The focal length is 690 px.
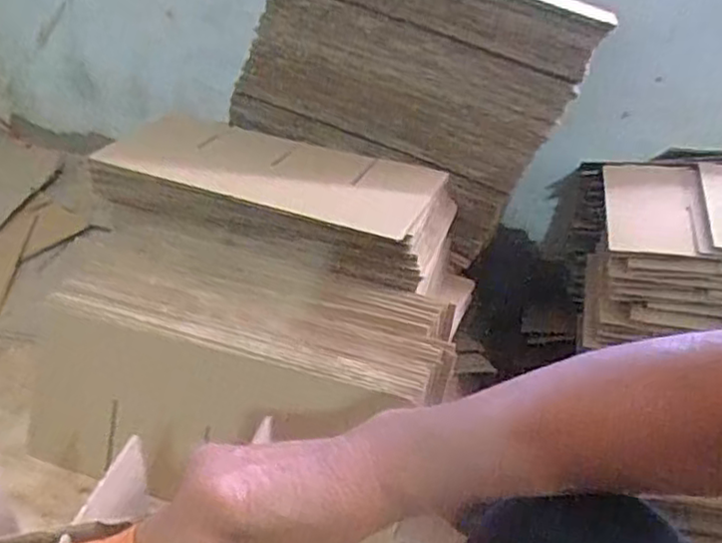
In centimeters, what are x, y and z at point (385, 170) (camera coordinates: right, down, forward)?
(2.3, -9.7, 66.2)

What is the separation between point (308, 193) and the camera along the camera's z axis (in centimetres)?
60.9

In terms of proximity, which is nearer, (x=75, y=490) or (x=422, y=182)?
(x=75, y=490)

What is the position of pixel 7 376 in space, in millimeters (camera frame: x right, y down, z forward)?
(-336, 100, 656)

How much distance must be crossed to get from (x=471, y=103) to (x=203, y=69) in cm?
38.6

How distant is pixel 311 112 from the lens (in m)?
0.724

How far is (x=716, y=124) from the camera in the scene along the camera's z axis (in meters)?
0.787

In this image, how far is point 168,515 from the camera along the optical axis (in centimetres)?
28.3

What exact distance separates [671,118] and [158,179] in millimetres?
573

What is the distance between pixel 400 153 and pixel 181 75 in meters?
0.355

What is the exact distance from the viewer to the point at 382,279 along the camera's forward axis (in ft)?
1.983

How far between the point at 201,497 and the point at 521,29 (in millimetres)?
515

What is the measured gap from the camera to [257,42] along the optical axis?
711mm

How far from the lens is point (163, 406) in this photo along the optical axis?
21.77 inches

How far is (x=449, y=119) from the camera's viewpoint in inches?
27.53

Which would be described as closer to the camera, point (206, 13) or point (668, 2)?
point (668, 2)

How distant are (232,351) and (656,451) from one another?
32.0 centimetres

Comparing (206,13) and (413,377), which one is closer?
(413,377)

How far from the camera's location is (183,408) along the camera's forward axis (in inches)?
21.59

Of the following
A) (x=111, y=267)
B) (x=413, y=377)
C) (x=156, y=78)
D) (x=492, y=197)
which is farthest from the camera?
(x=156, y=78)

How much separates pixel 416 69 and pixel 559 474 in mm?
470

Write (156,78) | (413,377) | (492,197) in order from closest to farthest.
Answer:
(413,377), (492,197), (156,78)

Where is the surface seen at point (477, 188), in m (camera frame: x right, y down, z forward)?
(0.120, -0.086, 0.713)
